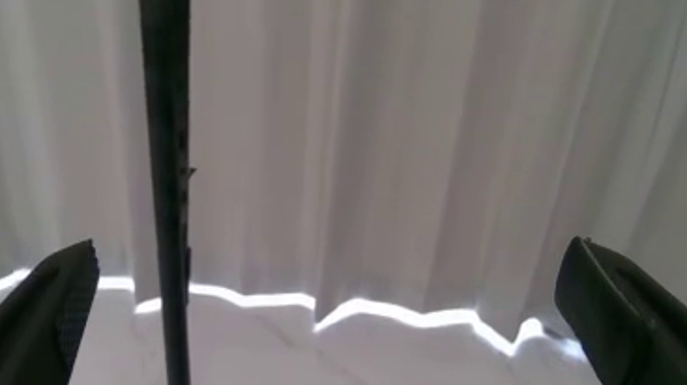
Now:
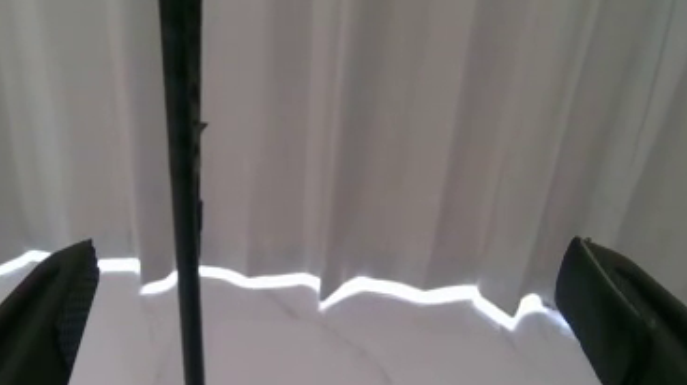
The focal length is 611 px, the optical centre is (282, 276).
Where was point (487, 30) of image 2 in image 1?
[491, 52]
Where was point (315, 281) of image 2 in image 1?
[310, 301]
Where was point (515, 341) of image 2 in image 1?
[515, 367]
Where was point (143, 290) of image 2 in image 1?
[137, 309]
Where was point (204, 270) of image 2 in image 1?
[197, 287]
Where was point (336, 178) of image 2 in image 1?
[333, 201]
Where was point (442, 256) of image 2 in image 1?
[441, 278]
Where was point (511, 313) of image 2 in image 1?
[511, 338]
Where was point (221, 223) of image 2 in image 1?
[216, 238]
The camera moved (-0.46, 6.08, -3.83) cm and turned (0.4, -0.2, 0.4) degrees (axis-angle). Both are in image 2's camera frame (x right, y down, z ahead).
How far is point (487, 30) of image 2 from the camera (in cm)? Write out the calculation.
Match in image 1: (491, 52)
Lens distortion: small
Corrected for the turn = (491, 52) rotated by (-0.4, 0.2, -0.4) degrees = (491, 55)
Disparity in y = 55 − 30 = 25 px
Pixels from centre = 55 − 276 = -221 px
Depth = (focal length × move down − pixels from centre × move ahead) ÷ disparity = (611 × 6.08 − (-221) × (-3.83)) ÷ 25 = (3714.88 − 846.43) ÷ 25 = 2868.45 ÷ 25 = 114.7 cm
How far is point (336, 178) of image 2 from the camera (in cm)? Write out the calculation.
Match in image 1: (333, 201)
Lens distortion: small
Corrected for the turn = (333, 201) rotated by (-0.4, 0.2, -0.4) degrees = (335, 205)
Disparity in y = 205 − 178 = 27 px
Pixels from centre = 205 − 276 = -71 px
Depth = (focal length × move down − pixels from centre × move ahead) ÷ disparity = (611 × 6.08 − (-71) × (-3.83)) ÷ 27 = (3714.88 − 271.93) ÷ 27 = 3442.95 ÷ 27 = 127.5 cm
